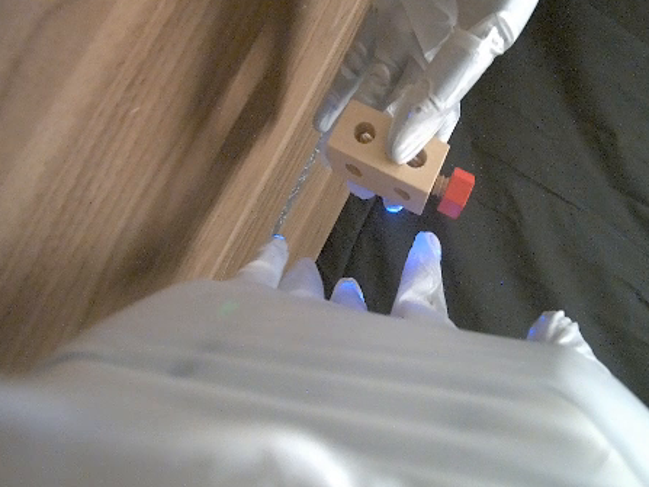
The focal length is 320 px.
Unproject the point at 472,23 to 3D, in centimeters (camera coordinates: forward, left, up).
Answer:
(15.0, -7.3, 10.0)

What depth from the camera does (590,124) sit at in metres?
0.603

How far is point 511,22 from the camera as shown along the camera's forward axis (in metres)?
0.147

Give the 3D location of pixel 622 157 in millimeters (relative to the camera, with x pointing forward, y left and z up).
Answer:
(583, -631, 170)

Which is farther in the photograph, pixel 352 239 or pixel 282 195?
pixel 352 239

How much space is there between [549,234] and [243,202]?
0.604 metres

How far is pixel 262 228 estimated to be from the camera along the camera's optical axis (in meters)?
0.378

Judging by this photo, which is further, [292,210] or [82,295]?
[292,210]

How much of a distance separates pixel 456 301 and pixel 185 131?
0.555 meters

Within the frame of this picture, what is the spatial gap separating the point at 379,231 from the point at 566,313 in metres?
0.411

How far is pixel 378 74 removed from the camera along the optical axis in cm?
20.5

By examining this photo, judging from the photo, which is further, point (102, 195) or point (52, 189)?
point (102, 195)

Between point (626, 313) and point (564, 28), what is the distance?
584 mm

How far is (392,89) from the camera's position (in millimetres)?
204

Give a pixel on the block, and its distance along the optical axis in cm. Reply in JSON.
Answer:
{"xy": [382, 146], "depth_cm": 18.4}

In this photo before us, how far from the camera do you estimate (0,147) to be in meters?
0.146

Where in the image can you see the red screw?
[455,191]

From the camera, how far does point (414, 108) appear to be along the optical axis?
0.544 feet

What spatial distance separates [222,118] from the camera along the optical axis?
0.793 ft
